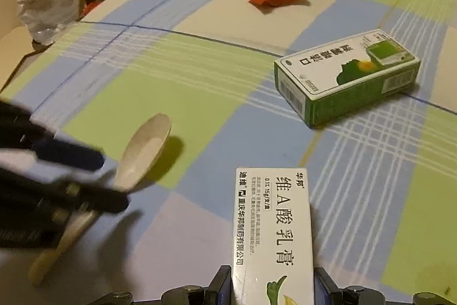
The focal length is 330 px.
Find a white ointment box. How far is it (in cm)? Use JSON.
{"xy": [273, 243], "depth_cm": 13.9}
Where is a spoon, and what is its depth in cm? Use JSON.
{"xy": [142, 152], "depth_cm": 22.0}
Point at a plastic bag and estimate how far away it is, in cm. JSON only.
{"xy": [51, 4], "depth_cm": 77.9}
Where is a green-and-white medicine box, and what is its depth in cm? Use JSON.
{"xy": [346, 73], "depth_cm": 22.9}
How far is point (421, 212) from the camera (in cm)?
19.8
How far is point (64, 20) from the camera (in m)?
0.822
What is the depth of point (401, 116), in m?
0.244
